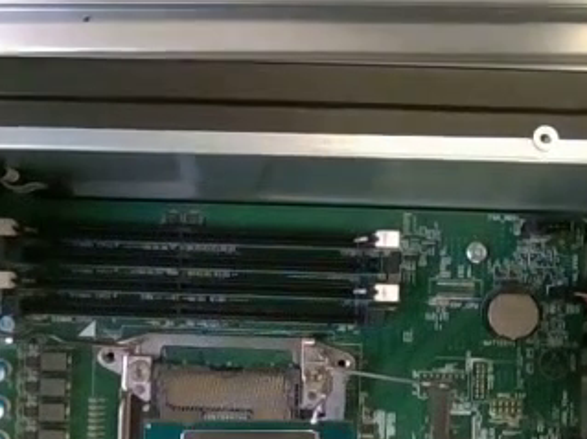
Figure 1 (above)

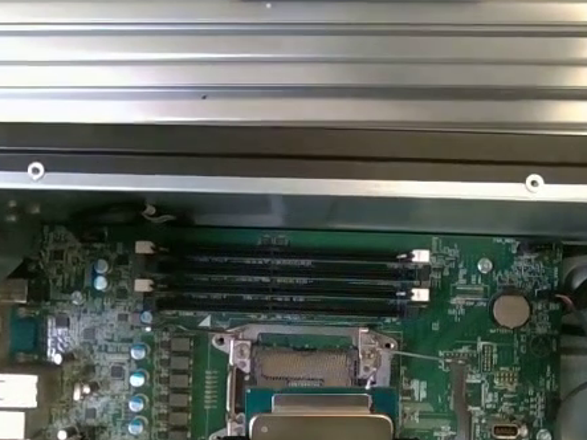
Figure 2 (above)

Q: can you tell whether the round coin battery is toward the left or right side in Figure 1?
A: Right
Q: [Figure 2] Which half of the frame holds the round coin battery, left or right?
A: Right
